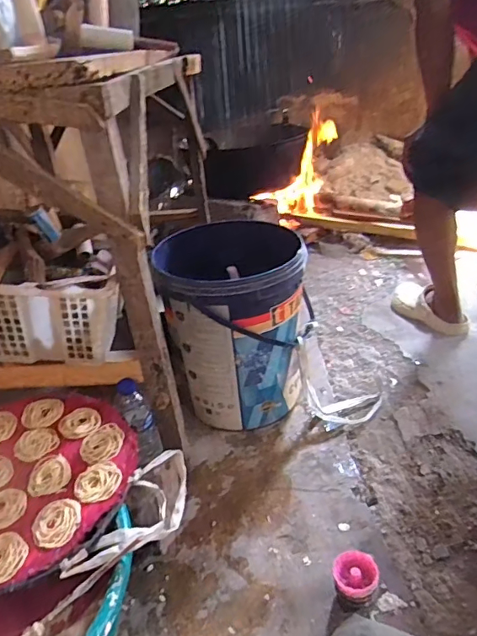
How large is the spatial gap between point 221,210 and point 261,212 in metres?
0.164

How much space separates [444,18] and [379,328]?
759 mm

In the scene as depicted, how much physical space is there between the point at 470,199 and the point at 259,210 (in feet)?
2.817

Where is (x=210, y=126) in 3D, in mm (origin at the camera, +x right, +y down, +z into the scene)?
(-131, -889, 2260)

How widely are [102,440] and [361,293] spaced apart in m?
1.047

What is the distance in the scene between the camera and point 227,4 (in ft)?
7.114

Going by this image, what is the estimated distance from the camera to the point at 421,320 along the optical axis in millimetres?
1381

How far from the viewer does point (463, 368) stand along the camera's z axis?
46.90 inches

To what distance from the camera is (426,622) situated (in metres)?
0.709

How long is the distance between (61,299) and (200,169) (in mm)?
899

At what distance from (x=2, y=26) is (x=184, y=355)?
2.076ft

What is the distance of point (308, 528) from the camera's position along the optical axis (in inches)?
33.19

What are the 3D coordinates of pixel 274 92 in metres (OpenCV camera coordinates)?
(0.173, -1.087, 2.340)

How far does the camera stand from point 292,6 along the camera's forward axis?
2270 mm

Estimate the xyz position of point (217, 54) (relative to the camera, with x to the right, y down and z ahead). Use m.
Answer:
(-0.100, -1.228, 2.263)

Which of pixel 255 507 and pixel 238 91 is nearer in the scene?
pixel 255 507

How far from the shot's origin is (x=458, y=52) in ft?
3.384

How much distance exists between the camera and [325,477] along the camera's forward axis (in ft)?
3.059

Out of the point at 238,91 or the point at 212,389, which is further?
the point at 238,91

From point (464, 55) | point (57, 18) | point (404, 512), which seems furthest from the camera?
point (464, 55)

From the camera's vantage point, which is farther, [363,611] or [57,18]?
[57,18]

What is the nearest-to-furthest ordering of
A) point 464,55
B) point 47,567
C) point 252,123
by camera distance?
point 47,567, point 464,55, point 252,123

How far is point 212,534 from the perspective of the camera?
0.858 m
